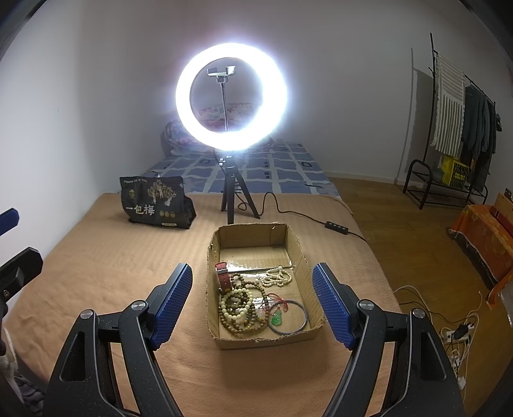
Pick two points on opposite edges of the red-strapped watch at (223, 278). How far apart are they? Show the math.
Real size: about 5.4 cm
Edges: (220, 262), (227, 292)
Size in the image = sqrt((227 - 220)^2 + (292 - 262)^2) = 31 px
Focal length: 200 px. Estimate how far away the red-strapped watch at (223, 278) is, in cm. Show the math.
Depth = focal length * real size / size in the image = 200 * 5.4 / 31 = 34.8 cm
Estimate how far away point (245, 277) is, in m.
0.385
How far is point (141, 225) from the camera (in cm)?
53.9
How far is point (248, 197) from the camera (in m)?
0.548
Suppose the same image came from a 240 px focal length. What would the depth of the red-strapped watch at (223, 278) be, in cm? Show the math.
Depth = focal length * real size / size in the image = 240 * 5.4 / 31 = 41.8 cm
